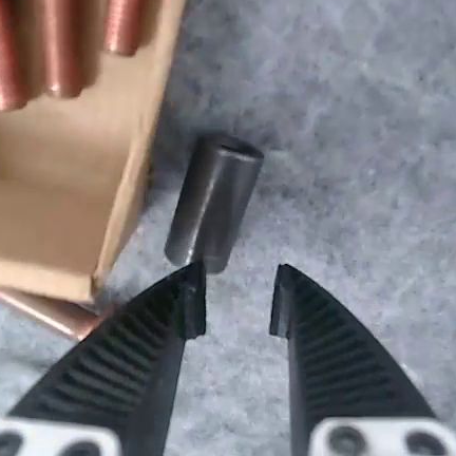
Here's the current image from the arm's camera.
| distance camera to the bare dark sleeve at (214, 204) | 12.8 cm |
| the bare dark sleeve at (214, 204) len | 3.6 cm |
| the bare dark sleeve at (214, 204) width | 1.8 cm |
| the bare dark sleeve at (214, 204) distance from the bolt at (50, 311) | 6.2 cm |
